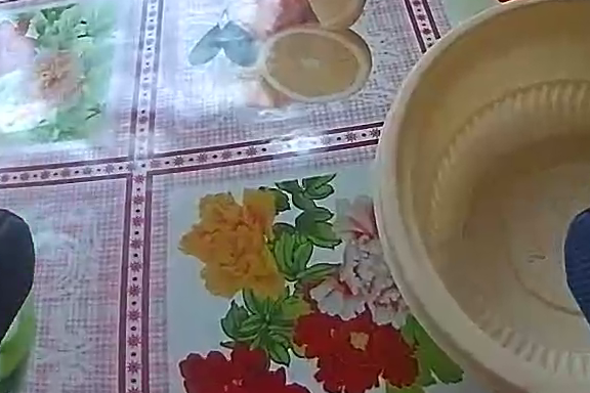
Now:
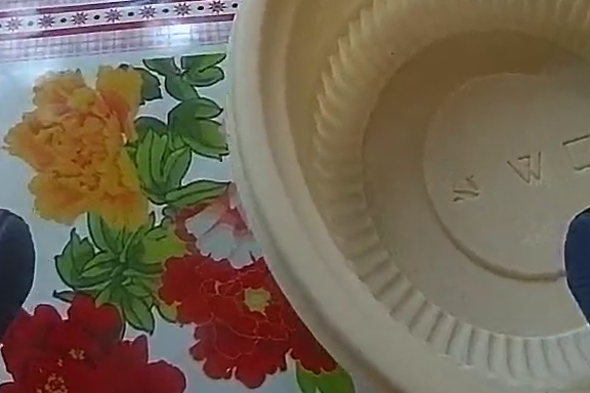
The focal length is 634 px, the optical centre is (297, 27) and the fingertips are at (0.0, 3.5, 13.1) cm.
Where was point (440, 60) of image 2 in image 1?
[513, 163]
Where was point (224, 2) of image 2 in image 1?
[331, 136]
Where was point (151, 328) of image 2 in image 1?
[287, 362]
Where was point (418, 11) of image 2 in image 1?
[495, 132]
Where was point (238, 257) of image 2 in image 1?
[346, 313]
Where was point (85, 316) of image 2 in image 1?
[242, 357]
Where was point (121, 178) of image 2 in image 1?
[265, 264]
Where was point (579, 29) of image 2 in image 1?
out of view
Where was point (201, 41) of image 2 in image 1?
[316, 167]
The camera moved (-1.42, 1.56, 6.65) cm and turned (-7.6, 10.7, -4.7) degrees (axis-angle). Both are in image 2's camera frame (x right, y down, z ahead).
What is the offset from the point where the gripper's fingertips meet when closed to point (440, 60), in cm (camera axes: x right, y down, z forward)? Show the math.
Match in image 1: (513, 163)
Lens distortion: too large to triangulate
Depth ≈ 16.1 cm
Right of the camera = (x − centre x) × depth / focal length = (440 − 297) × 16.1 / 634 = 3.6 cm
Down from the camera = (y − centre y) × depth / focal length = (60 − 27) × 16.1 / 634 = 0.8 cm
From the fingertips = (right, down, depth) − fingertips = (3.6, 0.8, 16.1) − (0.0, 3.5, 13.1) = (3.6, -2.7, 3.0) cm
Between the fingers? no
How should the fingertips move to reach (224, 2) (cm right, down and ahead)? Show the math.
Match in image 1: (331, 136)
Lens distortion: small
Without the rotation = (331, 136) rotated by (7.6, -10.7, 4.7) degrees = (207, 49)
Shift in y = 49 − 2 = 47 px
Pixels from centre = 49 − 27 = 22 px
Depth = (focal length × move down − pixels from centre × move ahead) / shift = (634 × 1.56 − 22 × 6.65) / 47 = (989.04 − 146.3) / 47 = 842.74 / 47 = 17.9 cm
Right of the camera = (x − centre x) × depth / focal length = (224 − 297) × 17.9 / 634 = -2.1 cm
Down from the camera = (y − centre y) × depth / focal length = (2 − 27) × 17.9 / 634 = -0.7 cm
From the fingertips = (right, down, depth) − fingertips = (-2.1, -0.7, 17.9) − (0.0, 3.5, 13.1) = (-2.1, -4.2, 4.8) cm
Between the fingers? no
